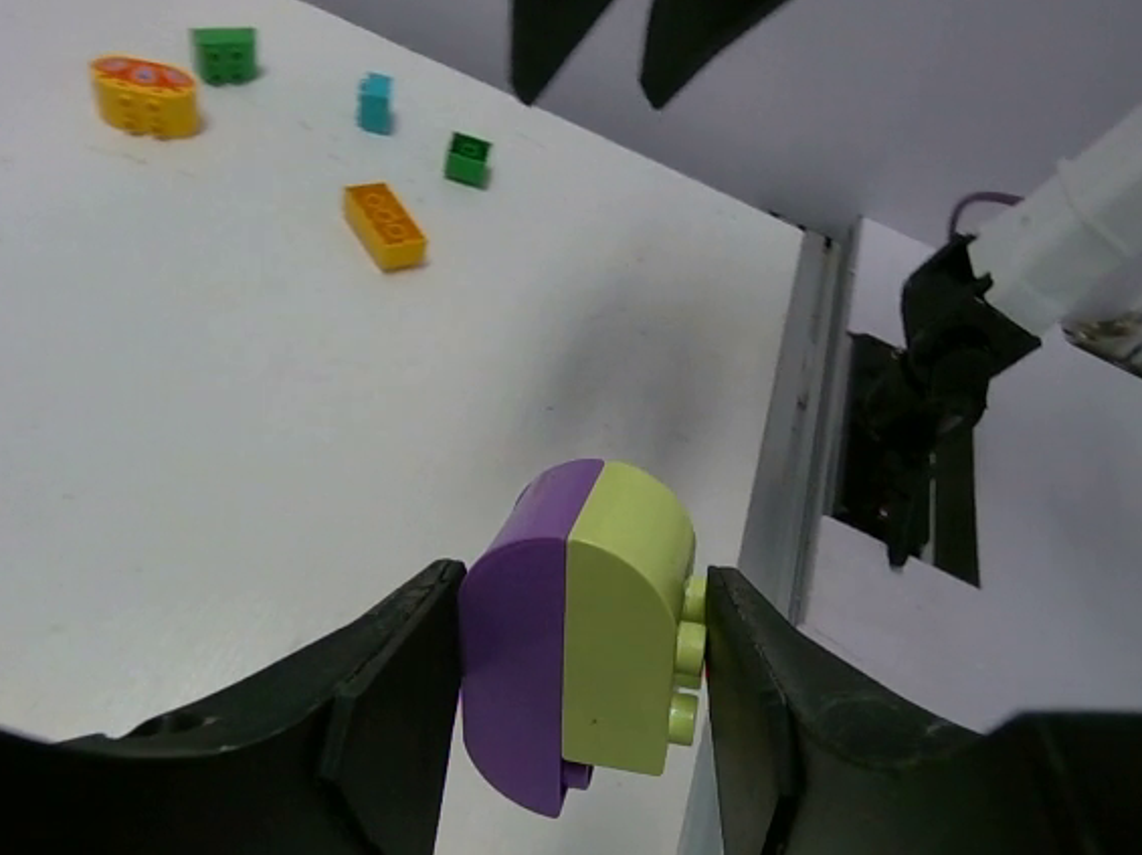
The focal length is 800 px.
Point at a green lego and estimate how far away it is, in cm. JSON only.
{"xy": [221, 49], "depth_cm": 58.0}
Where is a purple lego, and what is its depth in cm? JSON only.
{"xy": [514, 589], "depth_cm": 13.0}
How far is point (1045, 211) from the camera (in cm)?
44.5
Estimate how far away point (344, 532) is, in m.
0.422
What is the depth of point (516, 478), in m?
0.477
